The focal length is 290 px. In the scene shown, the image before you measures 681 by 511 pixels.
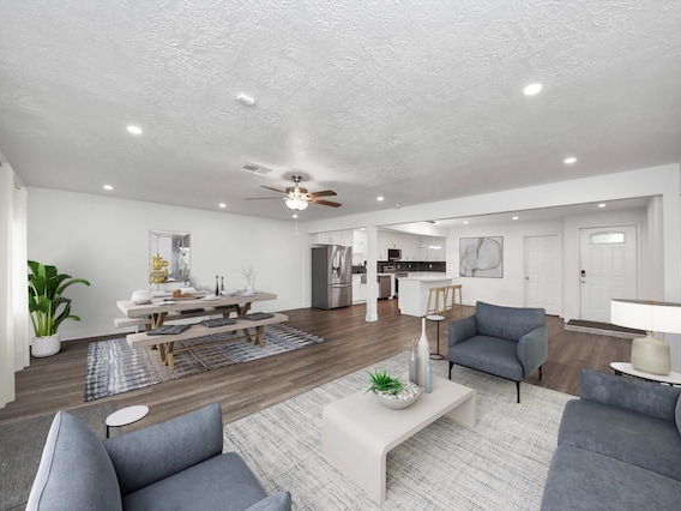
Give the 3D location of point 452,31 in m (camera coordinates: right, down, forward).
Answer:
(0.55, -1.08, 1.35)

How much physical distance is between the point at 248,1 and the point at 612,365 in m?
3.41

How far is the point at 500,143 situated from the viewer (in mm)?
2606

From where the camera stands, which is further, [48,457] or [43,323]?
[43,323]

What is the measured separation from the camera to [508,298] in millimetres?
7345

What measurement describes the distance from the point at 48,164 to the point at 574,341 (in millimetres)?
7856

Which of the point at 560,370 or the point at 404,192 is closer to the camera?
the point at 560,370

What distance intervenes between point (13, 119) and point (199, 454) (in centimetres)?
300

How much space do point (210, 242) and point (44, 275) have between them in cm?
265

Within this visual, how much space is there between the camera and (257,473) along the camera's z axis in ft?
6.18

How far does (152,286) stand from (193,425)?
17.0 ft

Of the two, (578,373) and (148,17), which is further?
(578,373)

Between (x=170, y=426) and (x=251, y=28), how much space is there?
75.1 inches

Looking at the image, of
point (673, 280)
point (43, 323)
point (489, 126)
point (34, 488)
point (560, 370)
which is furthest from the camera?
point (43, 323)

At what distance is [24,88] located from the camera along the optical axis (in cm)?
199

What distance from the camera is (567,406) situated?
178 centimetres

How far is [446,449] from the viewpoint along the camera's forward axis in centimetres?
204

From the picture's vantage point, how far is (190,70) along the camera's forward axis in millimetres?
1727

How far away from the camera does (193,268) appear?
245 inches

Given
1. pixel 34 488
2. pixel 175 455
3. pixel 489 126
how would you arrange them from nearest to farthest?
pixel 34 488 → pixel 175 455 → pixel 489 126

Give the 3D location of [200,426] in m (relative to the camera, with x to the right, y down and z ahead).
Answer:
(-0.66, 0.82, 1.41)

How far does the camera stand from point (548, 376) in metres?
3.22

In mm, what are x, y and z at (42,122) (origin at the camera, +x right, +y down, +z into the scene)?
(-2433, -1089, 2497)
